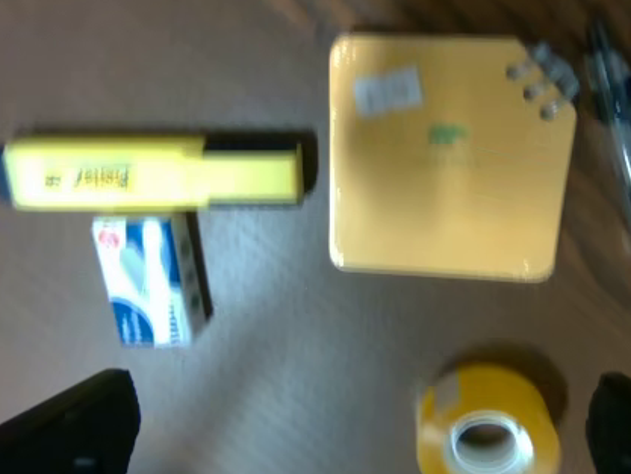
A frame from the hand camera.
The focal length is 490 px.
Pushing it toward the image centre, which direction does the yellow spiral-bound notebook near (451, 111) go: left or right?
left

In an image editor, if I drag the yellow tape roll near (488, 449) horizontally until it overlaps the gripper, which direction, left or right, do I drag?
left

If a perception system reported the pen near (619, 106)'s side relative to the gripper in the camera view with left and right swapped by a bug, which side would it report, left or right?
left

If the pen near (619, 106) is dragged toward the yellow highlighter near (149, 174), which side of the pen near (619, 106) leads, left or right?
left

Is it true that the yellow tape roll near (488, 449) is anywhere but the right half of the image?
no

